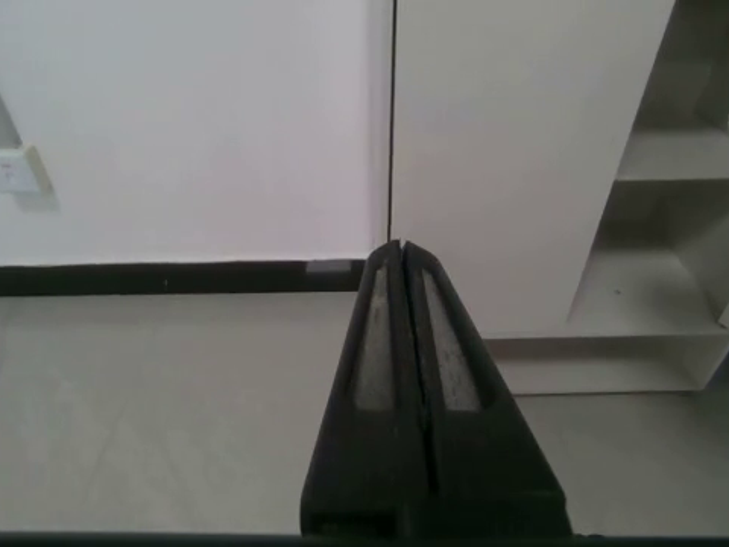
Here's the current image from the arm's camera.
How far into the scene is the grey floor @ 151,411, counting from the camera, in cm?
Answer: Approximately 70.1 centimeters.
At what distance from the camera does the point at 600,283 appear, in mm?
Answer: Approximately 714 millimeters.
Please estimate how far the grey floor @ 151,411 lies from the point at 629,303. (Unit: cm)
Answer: Approximately 69.6 centimeters.
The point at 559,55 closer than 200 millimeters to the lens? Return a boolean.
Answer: False
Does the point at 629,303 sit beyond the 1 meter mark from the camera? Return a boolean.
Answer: False
